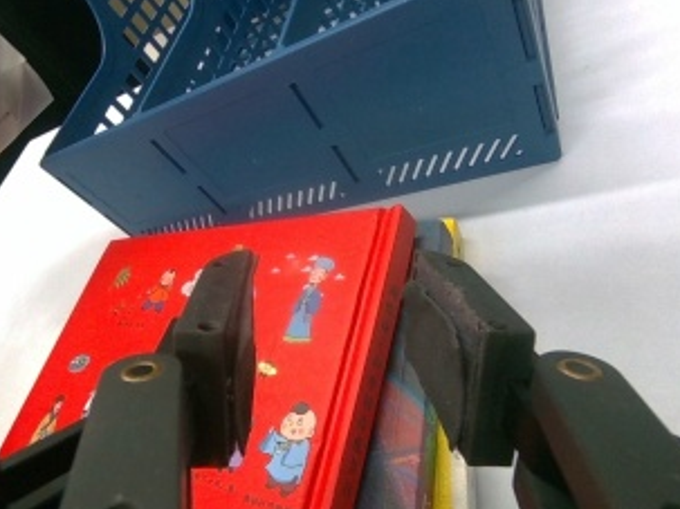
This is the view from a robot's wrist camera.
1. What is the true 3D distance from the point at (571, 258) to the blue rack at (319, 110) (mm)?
~110 millimeters.
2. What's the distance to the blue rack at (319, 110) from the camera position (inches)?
~7.9 inches.
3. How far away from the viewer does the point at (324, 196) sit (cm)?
~24.5 centimeters.
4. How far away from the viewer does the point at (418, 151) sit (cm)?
~21.2 centimeters.
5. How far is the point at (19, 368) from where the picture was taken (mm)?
~316 millimeters.
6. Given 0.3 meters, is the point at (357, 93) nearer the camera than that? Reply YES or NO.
YES.
